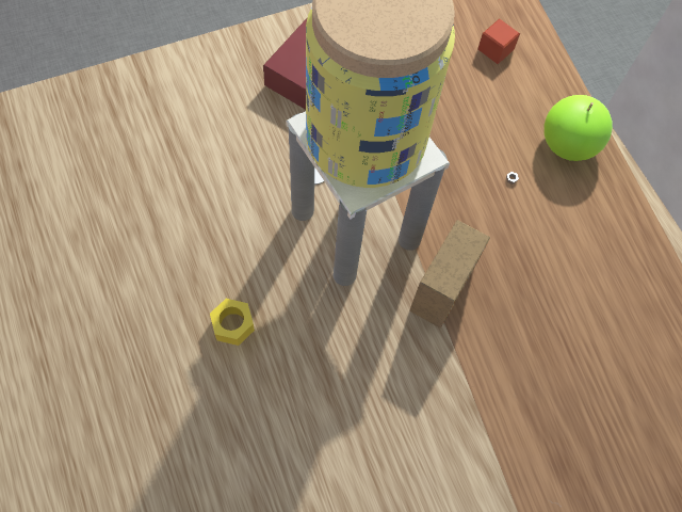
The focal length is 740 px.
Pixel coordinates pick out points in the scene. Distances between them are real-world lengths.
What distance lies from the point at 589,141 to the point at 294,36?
0.957 ft

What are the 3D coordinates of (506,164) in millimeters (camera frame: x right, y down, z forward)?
(156, -86, 695)

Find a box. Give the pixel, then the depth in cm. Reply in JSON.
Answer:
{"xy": [449, 273], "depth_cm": 57.5}

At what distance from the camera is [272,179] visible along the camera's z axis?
26.68 inches

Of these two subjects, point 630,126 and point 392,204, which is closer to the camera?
point 392,204

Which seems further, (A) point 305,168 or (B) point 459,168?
(B) point 459,168

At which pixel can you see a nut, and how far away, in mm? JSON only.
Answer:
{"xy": [229, 309], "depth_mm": 612}

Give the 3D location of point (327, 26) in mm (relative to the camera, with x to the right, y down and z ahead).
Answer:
(-7, -127, 408)

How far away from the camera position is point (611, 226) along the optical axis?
0.672 m

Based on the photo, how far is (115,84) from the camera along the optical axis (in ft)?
2.342

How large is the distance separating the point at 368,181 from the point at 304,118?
0.077m

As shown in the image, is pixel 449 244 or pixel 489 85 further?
pixel 489 85

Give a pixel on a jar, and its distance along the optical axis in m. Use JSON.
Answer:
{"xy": [374, 84], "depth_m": 0.415}

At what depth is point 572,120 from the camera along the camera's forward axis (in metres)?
0.656

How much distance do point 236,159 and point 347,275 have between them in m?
0.163

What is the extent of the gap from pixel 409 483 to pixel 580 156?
32.9cm

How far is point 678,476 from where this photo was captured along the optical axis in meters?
0.582

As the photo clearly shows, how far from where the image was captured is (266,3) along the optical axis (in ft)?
6.035

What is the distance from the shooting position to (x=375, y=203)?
52.0cm

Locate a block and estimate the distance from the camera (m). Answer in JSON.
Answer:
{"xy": [498, 41], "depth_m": 0.722}

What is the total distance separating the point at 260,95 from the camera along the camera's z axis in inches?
28.19
